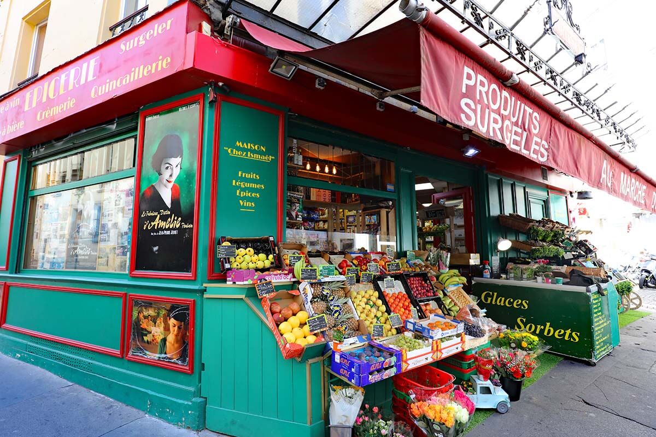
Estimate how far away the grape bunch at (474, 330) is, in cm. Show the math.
Edge pixels: (464, 327), (485, 333)
Physical span ≈ 28.0 cm
Span in the image = sqrt((485 - 464)^2 + (333 - 327)^2) = 22 px
Focal length ≈ 330 px
Distance = focal length * physical span / span in the image = 330 * 28.0 / 22 = 420.0 cm
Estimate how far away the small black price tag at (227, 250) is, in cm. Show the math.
Edge pixels: (216, 251), (236, 251)
Physical span ≈ 21.2 cm
Span in the image = 236 - 216 = 20 px
Distance = focal length * physical span / span in the image = 330 * 21.2 / 20 = 349.8 cm
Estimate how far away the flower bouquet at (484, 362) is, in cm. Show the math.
Edge pixels: (485, 348), (485, 380)
Physical span ≈ 38.1 cm
Span in the image = 380 - 348 = 32 px
Distance = focal length * physical span / span in the image = 330 * 38.1 / 32 = 392.9 cm
